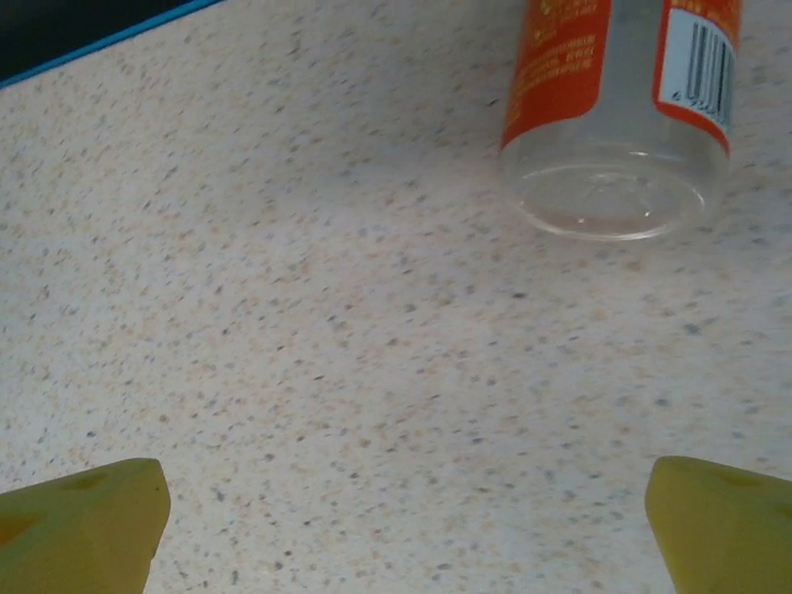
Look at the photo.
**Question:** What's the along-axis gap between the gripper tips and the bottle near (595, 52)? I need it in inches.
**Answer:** About 2.9 in

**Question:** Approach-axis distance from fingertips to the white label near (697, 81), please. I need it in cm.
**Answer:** About 6.7 cm

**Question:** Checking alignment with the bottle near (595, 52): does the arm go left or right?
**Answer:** Right

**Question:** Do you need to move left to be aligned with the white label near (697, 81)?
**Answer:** No

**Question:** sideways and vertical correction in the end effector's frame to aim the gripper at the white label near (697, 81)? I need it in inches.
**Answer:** 3.0 in to the right, 2.7 in up

